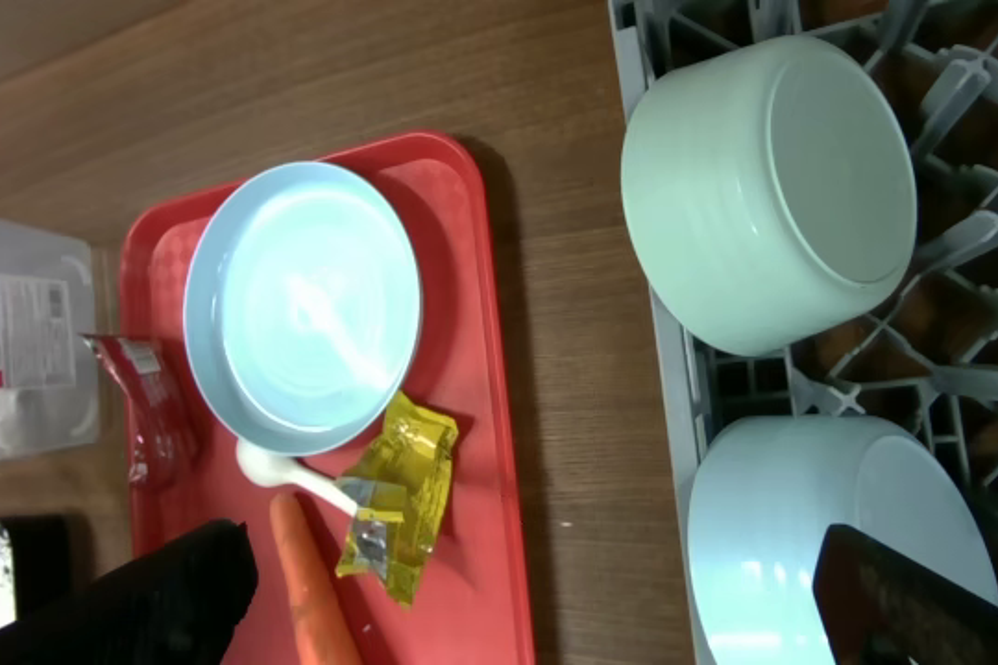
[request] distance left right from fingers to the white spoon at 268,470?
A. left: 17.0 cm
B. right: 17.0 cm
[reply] A
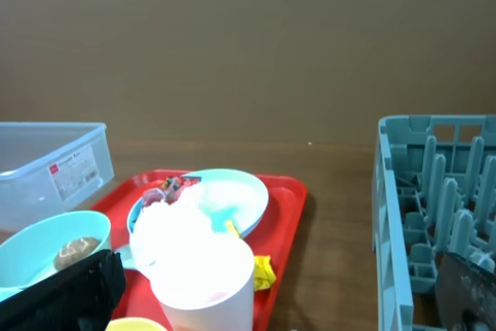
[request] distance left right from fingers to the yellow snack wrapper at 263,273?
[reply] Left: 1.5 cm.
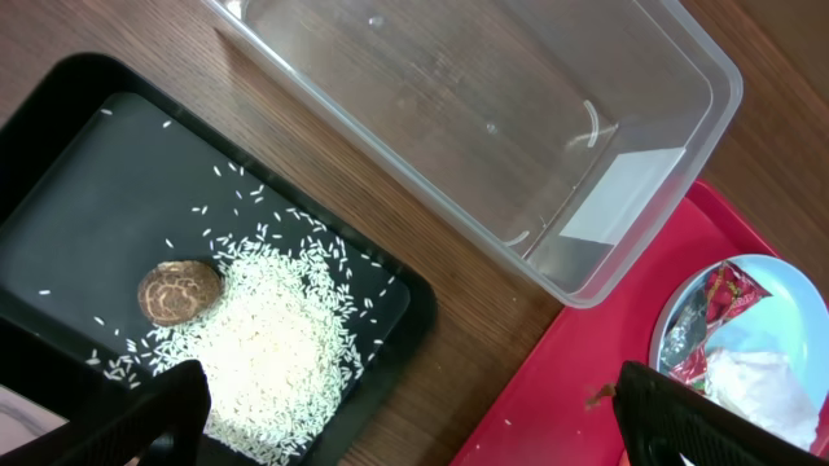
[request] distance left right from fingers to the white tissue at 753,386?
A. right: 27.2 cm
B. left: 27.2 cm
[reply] A
